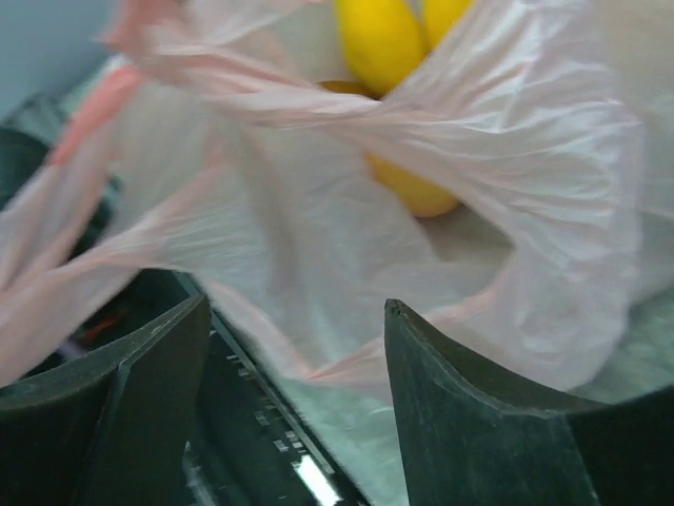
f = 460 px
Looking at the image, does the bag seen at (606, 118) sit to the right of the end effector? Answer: Yes
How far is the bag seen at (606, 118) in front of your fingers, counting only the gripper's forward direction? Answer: 0.043 m
